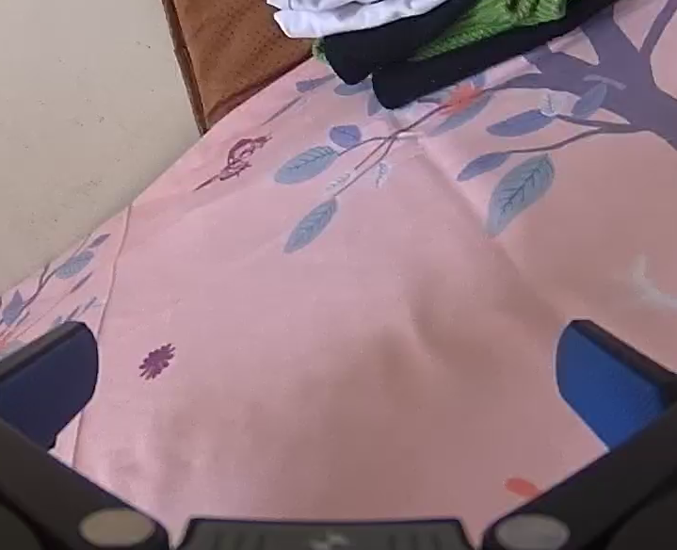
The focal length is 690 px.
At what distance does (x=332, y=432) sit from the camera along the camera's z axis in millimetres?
245

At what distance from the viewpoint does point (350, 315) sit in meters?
0.28

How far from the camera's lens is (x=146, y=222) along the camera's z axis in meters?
0.51

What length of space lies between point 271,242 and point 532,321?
0.18 meters

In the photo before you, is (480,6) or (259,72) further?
(259,72)

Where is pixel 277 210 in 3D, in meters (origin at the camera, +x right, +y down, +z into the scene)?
(-0.034, -0.036, 0.388)

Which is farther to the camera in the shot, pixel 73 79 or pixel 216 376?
pixel 73 79

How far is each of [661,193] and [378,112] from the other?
0.650 feet

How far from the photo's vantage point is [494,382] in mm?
218

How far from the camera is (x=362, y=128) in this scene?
390 millimetres

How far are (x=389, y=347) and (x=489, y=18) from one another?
0.18 metres

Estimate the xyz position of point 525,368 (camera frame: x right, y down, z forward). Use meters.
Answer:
(0.059, 0.031, 0.215)

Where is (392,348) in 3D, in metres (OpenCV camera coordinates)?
(0.020, 0.028, 0.257)

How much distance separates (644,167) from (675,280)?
5.7 centimetres

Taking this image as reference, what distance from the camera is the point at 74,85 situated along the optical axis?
528mm

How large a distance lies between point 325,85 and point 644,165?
28.0cm

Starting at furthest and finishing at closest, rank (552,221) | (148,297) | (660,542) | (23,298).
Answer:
(23,298) → (148,297) → (552,221) → (660,542)

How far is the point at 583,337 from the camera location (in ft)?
0.38

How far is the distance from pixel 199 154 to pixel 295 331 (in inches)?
11.19

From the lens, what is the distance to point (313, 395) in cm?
26.5

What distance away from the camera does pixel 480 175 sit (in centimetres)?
29.7

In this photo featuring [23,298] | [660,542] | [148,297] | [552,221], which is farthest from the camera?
[23,298]

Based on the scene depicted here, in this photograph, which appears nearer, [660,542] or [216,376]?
[660,542]
